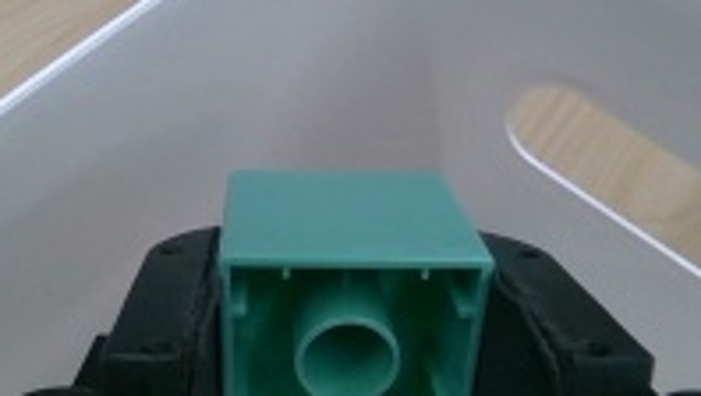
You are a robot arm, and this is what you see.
Prompt: Which is nearest the camera out of the surface at x=302, y=281 and the surface at x=677, y=86?
Response: the surface at x=302, y=281

Prompt: What's the z-distance of the surface at x=695, y=362 from the camera? I need it in m.
Response: around 0.205 m

Prompt: The surface at x=302, y=19 vs the surface at x=207, y=390, which is nearer the lens?
Response: the surface at x=207, y=390

Prompt: Quick one: depth of the surface at x=295, y=93? I need it in m.
Response: around 0.182 m

Prompt: how far away is the surface at x=33, y=213 from the camera in this shot
I need it in m.
Response: around 0.128 m

Prompt: How far off is the surface at x=677, y=86 from the surface at x=295, y=93? I need it in m.
Response: around 0.081 m

